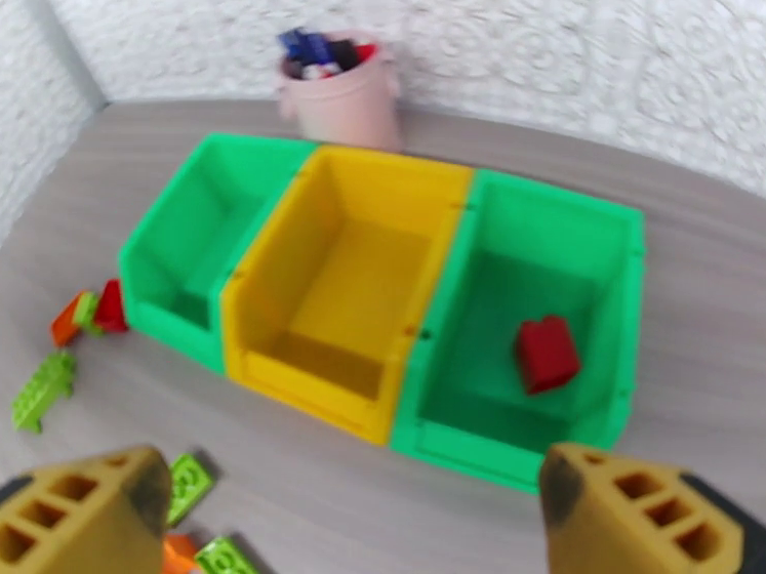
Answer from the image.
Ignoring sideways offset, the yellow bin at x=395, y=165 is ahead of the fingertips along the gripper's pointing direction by 23.5 cm.
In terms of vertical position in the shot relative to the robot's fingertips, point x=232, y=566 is further down.
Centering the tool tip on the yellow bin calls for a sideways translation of 2.3 cm right.
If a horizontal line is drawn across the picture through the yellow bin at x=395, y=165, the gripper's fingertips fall below it.
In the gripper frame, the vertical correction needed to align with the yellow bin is 1.2 cm up.
